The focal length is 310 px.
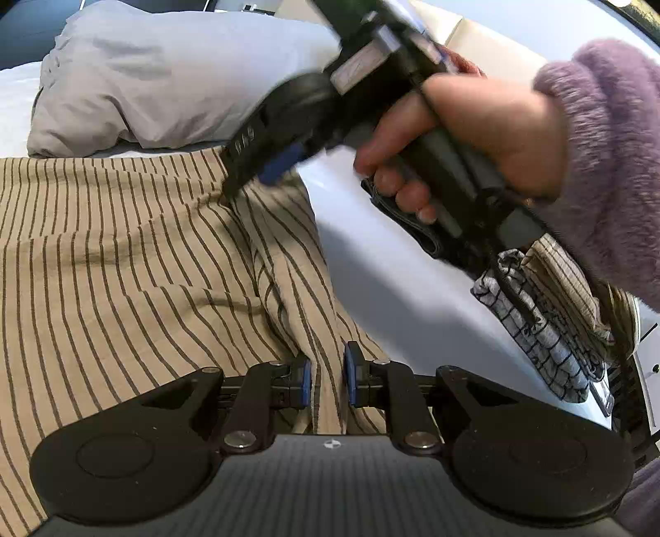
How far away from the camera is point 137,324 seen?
0.504 ft

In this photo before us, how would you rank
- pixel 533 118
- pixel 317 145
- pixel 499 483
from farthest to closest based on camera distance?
pixel 317 145 → pixel 533 118 → pixel 499 483

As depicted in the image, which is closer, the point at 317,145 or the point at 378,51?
the point at 378,51

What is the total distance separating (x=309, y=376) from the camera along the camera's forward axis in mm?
107

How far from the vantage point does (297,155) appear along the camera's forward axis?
17.6 centimetres

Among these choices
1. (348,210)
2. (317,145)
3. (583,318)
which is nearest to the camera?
(317,145)

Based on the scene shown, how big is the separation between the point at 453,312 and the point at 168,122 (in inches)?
15.23

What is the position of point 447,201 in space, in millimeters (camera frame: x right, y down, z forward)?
(57, -38, 145)

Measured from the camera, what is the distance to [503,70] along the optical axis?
0.702m

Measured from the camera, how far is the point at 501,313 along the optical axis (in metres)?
0.327

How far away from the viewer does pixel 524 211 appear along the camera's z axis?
127mm

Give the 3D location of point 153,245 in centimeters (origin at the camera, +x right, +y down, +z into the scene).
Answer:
(-13.3, -2.3, 19.8)

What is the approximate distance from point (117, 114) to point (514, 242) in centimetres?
39.4

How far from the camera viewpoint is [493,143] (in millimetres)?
121

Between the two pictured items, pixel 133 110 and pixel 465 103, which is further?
pixel 133 110

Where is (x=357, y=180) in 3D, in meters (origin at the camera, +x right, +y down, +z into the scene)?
(0.036, -0.151, 0.464)

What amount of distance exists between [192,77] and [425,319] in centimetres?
40.1

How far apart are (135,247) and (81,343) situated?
8.4 cm

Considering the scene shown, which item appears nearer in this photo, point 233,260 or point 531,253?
point 233,260

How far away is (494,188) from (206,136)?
0.351m

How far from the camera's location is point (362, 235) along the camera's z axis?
33.6 cm

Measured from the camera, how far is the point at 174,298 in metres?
0.175

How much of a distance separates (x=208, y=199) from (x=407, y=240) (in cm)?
23.8
